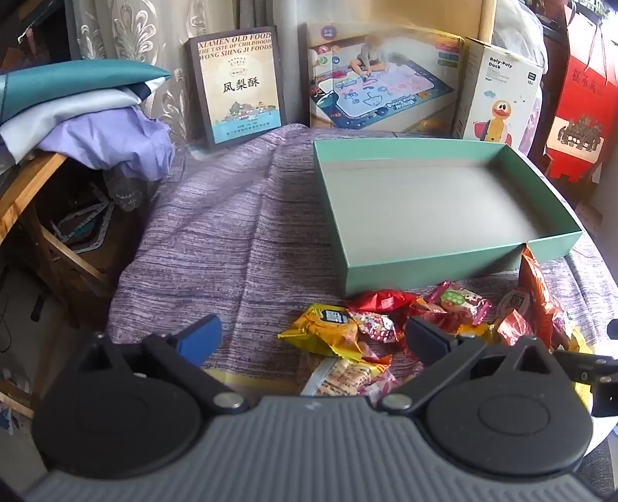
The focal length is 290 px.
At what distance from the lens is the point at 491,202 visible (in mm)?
398

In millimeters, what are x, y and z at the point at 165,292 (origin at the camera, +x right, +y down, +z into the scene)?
(-171, 52, 305)

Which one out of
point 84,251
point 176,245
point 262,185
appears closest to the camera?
point 176,245

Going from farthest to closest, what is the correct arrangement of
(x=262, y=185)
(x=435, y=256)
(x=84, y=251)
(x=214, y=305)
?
1. (x=84, y=251)
2. (x=262, y=185)
3. (x=214, y=305)
4. (x=435, y=256)

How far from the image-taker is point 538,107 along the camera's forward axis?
20.25 inches

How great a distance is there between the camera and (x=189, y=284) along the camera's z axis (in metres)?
0.309

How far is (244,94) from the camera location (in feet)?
1.549

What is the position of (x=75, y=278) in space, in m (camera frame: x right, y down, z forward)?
(-0.630, 0.080, 0.572)

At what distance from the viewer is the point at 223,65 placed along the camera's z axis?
1.383 ft

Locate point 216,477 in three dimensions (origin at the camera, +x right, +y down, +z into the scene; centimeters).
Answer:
(-1.7, 4.0, 3.6)

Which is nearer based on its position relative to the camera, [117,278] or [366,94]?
[366,94]

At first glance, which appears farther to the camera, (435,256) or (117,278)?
(117,278)

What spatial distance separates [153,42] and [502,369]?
56.6 cm

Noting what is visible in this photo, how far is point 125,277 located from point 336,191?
0.314 meters

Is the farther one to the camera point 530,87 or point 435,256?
point 530,87

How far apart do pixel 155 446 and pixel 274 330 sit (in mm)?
237

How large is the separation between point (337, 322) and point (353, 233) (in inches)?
6.03

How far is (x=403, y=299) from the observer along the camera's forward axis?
0.259 m

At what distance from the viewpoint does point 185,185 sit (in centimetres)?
40.7

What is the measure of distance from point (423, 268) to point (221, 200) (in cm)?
27.4

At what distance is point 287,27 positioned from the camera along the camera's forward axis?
0.411 meters

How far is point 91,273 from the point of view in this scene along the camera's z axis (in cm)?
52.8
